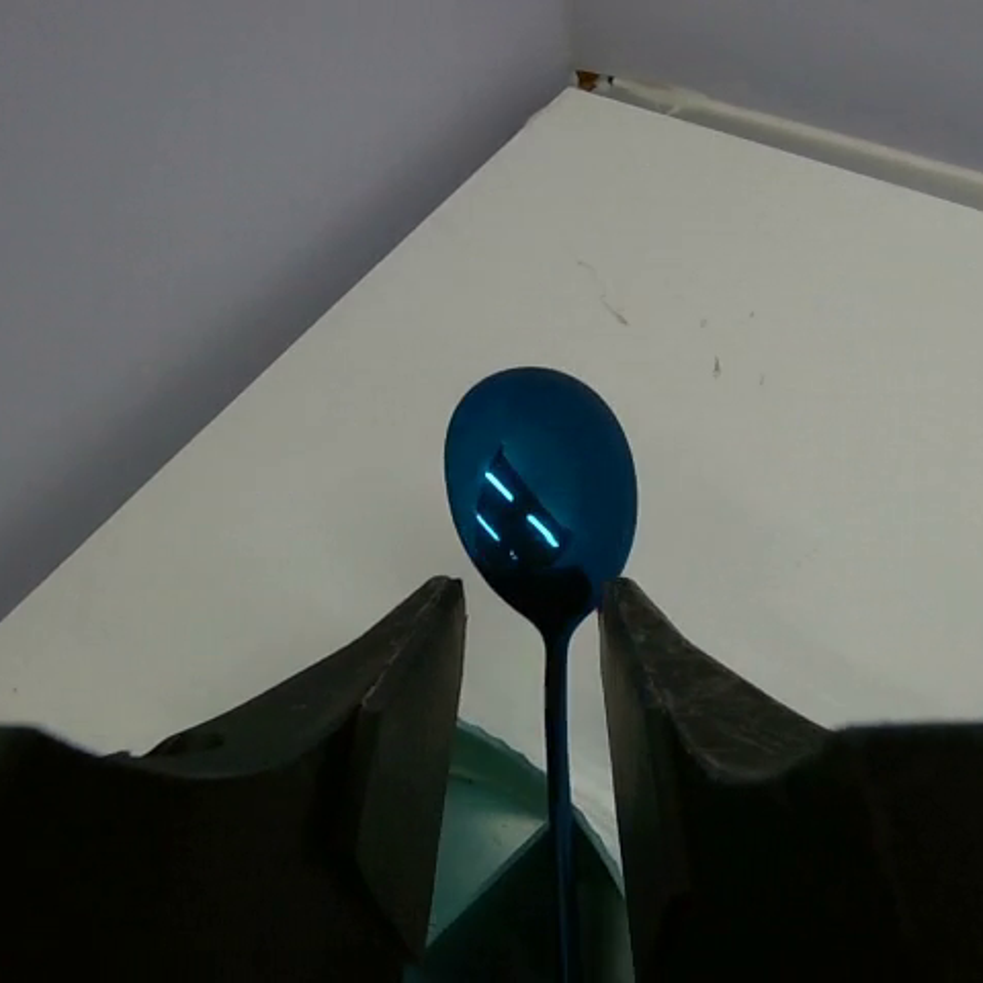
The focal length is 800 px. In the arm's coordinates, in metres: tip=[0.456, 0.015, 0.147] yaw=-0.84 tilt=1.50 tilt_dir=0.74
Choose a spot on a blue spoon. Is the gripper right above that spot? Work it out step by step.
Blue spoon: pixel (543, 492)
Where the gripper would land: (525, 590)
Gap right in the image ≈ 0.005 m
Gap up in the image ≈ 0.013 m
Image right, in the arm's axes = (cos(yaw), sin(yaw)) = (cos(-0.84), sin(-0.84)) = (0.667, -0.745)
Image up, in the arm's axes = (-sin(yaw), cos(yaw)) = (0.745, 0.667)
Move = gap right · image right + gap up · image up = 0.005 · (0.667, -0.745) + 0.013 · (0.745, 0.667) = (0.013, 0.005) m
New position = tip + move = (0.456, 0.015) + (0.013, 0.005) = (0.469, 0.020) m
Length of the move = √(0.013² + 0.005²) = 0.014 m
Lined up (within 0.02 m)? 0.014 < 0.02, so yes
